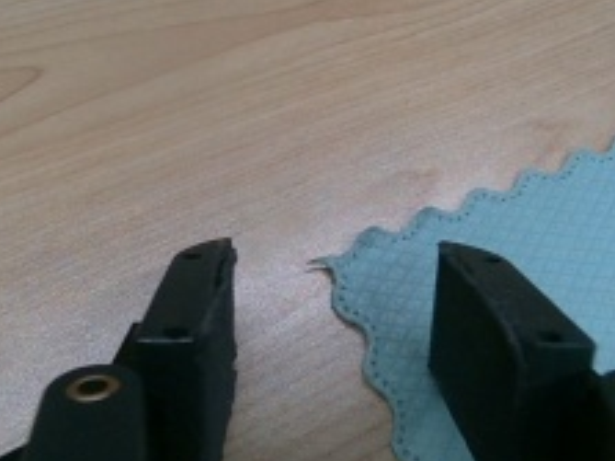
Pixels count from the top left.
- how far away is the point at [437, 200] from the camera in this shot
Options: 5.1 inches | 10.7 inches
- 5.1 inches
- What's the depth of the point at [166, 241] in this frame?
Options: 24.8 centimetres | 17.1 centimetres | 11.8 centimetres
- 11.8 centimetres
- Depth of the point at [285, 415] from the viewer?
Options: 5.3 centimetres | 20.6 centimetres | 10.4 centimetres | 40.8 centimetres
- 10.4 centimetres
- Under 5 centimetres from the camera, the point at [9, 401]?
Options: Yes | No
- No
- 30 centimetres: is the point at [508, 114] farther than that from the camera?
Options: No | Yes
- No
